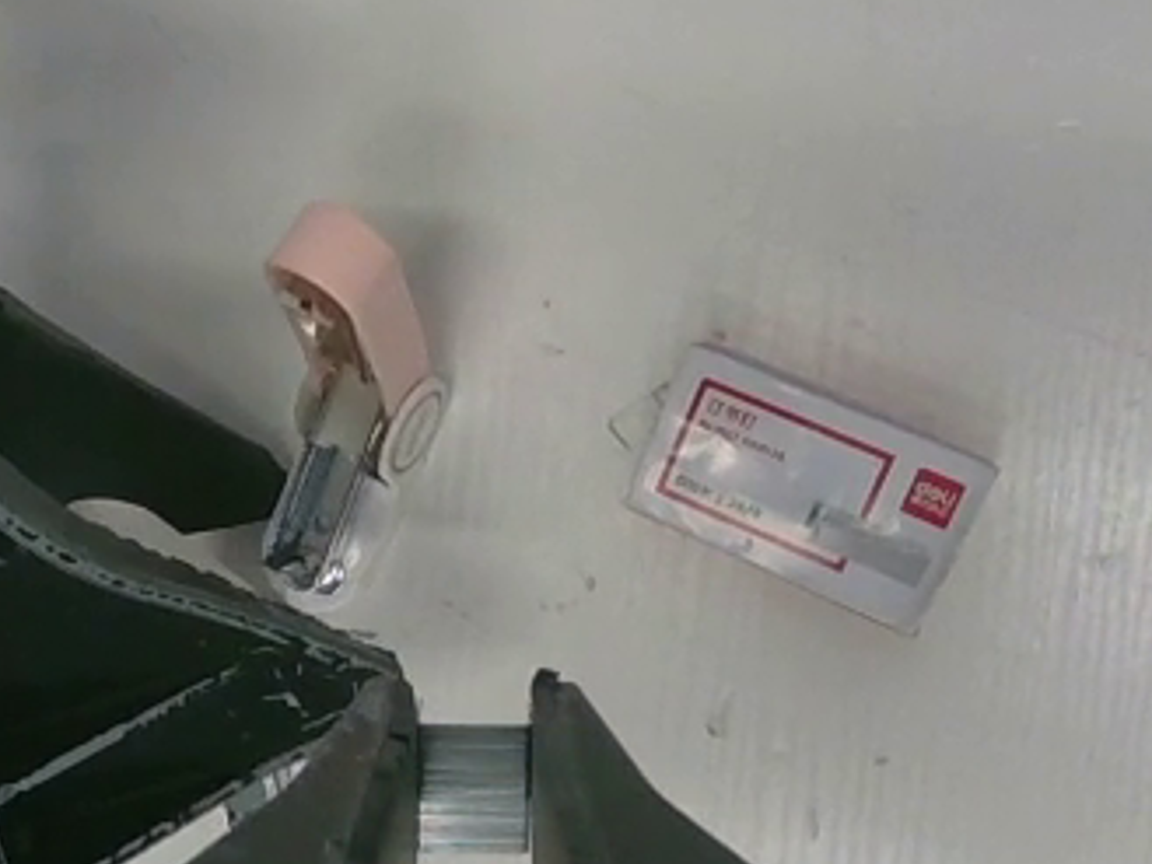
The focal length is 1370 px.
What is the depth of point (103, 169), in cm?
34.3
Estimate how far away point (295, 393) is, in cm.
33.2
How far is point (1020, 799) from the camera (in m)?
0.29
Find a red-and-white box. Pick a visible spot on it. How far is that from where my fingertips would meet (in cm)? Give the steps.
Where the fingertips would meet: pixel (475, 703), depth ≈ 14.9 cm
Red-and-white box: pixel (768, 470), depth ≈ 28.5 cm
Ahead = object depth − fingertip depth = 28.5 − 14.9 = 13.6 cm
Right of the fingertips ≈ 6.0 cm
Down from the fingertips ≈ -3.2 cm
Total distance = √(ahead² + right² + down²) = √(13.6² + 6.0² + (-3.2)²) = 15.2 cm
